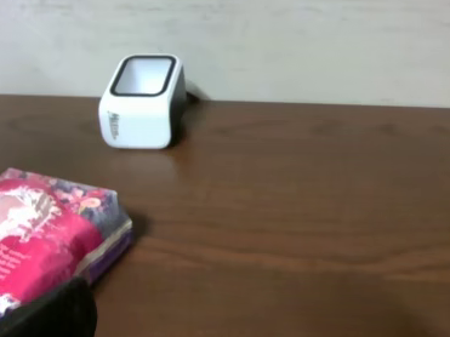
**Still short of the floral packet after the jaws advance 8 cm straight ahead?**
yes

**For alignment with the floral packet, what lateral step should the arm take?**
left by 17.3 cm

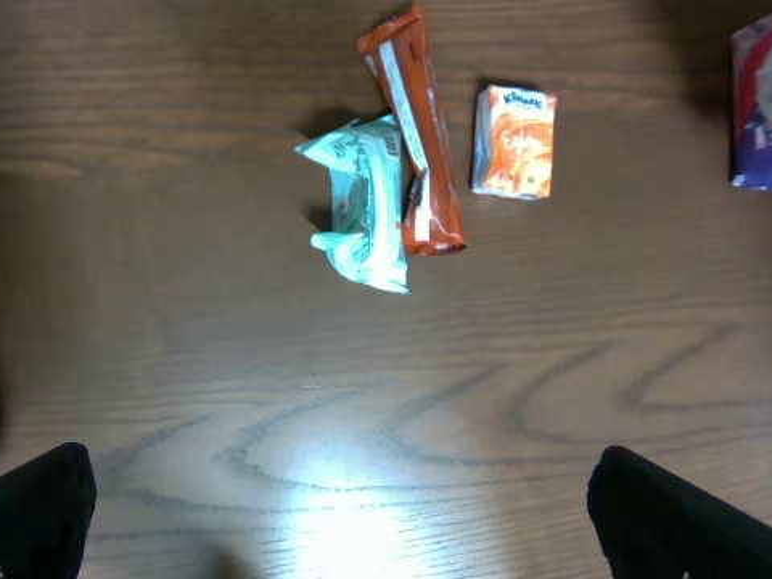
**Still short of the pale green packet near (x=357, y=150) after the jaws advance 50 cm straight ahead?**
no

**For alignment with the red snack packet near (x=393, y=45), what lateral step should the arm take?**
right by 3.7 cm

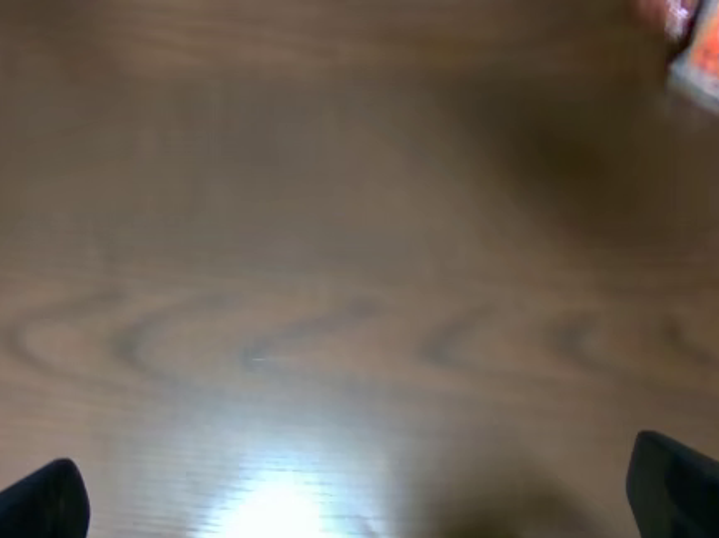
**Still short of the orange packet after the jaws advance 50 cm straight ahead?**
no

**For alignment with the orange packet, what lateral step should the arm take?**
right by 25.6 cm

